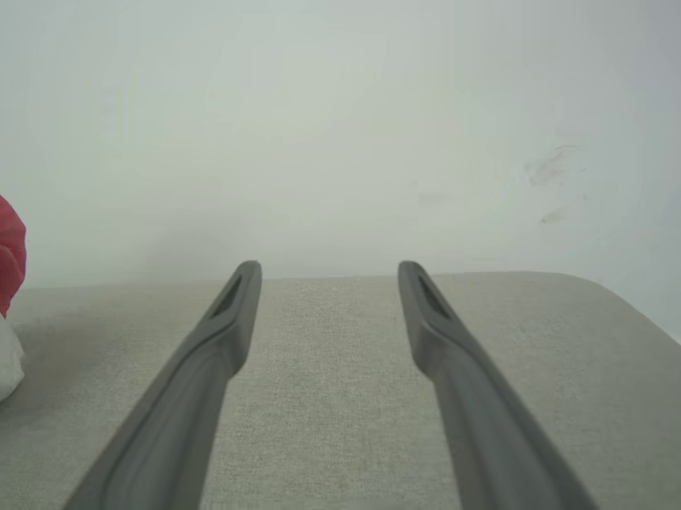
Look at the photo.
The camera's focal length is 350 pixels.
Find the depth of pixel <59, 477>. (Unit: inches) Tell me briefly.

9.3 inches, roughly.

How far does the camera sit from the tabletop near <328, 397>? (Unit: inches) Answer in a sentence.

That's 11.6 inches.

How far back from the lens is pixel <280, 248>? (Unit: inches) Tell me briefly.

Maybe 25.7 inches.

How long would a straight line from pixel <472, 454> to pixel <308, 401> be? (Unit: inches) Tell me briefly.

Looks like 9.9 inches.

